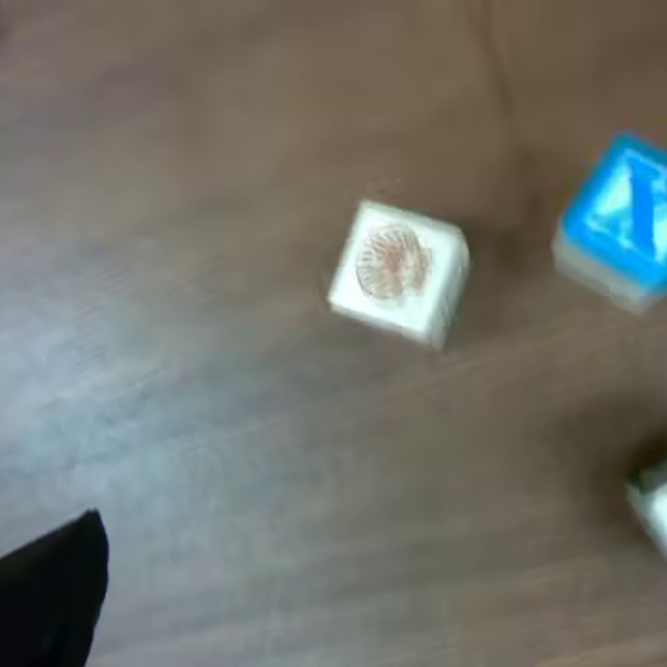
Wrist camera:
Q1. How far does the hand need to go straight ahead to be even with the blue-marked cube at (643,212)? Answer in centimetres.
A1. approximately 7.8 centimetres

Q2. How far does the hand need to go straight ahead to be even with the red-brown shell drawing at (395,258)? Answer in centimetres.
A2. approximately 8.4 centimetres

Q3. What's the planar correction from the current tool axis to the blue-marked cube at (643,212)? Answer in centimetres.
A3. right 6.2 centimetres, then up 3.6 centimetres

